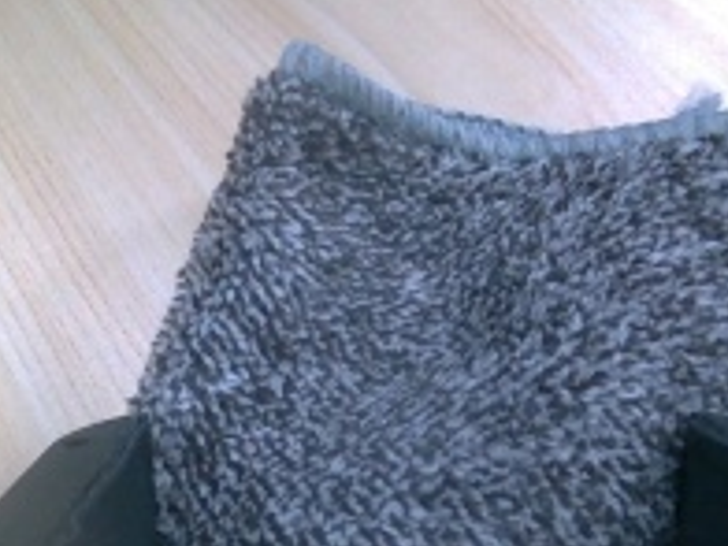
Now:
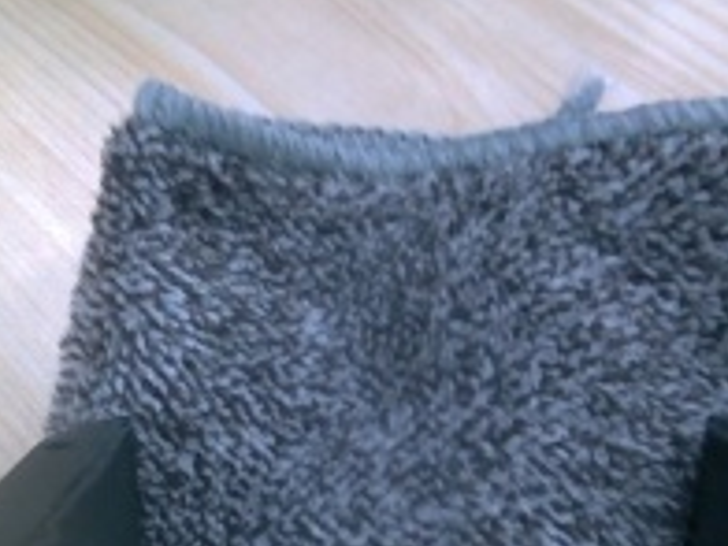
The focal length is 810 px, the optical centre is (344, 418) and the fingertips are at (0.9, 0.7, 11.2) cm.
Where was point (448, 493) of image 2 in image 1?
[522, 434]
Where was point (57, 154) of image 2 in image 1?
[212, 111]
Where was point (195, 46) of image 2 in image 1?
[351, 33]
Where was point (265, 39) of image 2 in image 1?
[417, 32]
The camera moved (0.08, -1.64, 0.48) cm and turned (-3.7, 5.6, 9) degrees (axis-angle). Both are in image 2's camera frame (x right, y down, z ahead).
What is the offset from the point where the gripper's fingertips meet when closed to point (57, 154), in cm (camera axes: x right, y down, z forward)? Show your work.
Match in image 1: (212, 111)
Lens distortion: small
Without the rotation = (212, 111) rotated by (3.7, -5.6, -9) degrees = (71, 74)
Disparity in y = 74 − 154 = -80 px
Pixels from centre = 74 − 418 = -344 px
Depth = (focal length × move down − pixels from centre × move ahead) / disparity = (810 × (-1.64) − (-344) × 0.48) / (-80) = (-1328.4 − (-165.12)) / (-80) = -1163.28 / (-80) = 14.5 cm
Right of the camera = (x − centre x) × depth / focal length = (57 − 344) × 14.5 / 810 = -5.1 cm
Down from the camera = (y − centre y) × depth / focal length = (154 − 418) × 14.5 / 810 = -4.7 cm
Offset = (right, down, depth) − fingertips = (-5.1, -4.7, 14.5) − (0.9, 0.7, 11.2) = (-6.0, -5.4, 3.3) cm
Between the fingers? no
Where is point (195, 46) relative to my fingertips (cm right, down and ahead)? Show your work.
Match in image 1: (351, 33)
Lens distortion: small
Without the rotation = (351, 33) rotated by (3.7, -5.6, -9) degrees = (204, -26)
Disparity in y = -26 − 46 = -72 px
Pixels from centre = -26 − 418 = -444 px
Depth = (focal length × move down − pixels from centre × move ahead) / disparity = (810 × (-1.64) − (-444) × 0.48) / (-72) = (-1328.4 − (-213.12)) / (-72) = -1115.28 / (-72) = 15.5 cm
Right of the camera = (x − centre x) × depth / focal length = (195 − 344) × 15.5 / 810 = -2.9 cm
Down from the camera = (y − centre y) × depth / focal length = (46 − 418) × 15.5 / 810 = -7.1 cm
Offset = (right, down, depth) − fingertips = (-2.9, -7.1, 15.5) − (0.9, 0.7, 11.2) = (-3.8, -7.8, 4.3) cm
Between the fingers? no
